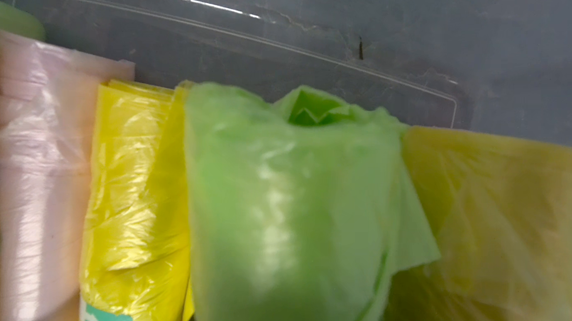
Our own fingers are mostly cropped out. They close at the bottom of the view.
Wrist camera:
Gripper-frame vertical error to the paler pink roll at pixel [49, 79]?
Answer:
up 2.5 in
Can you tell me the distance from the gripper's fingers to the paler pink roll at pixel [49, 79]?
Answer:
about 4.6 in
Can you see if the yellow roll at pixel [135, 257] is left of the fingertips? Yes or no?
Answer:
yes
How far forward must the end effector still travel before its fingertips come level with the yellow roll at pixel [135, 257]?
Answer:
about 0.7 in
